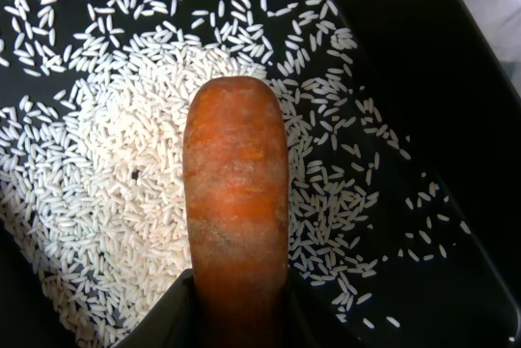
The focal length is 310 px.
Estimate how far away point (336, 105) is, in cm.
13.3
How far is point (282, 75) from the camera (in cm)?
13.2
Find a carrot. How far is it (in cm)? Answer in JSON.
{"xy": [235, 156], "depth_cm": 7.5}
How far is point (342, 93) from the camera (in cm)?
13.3
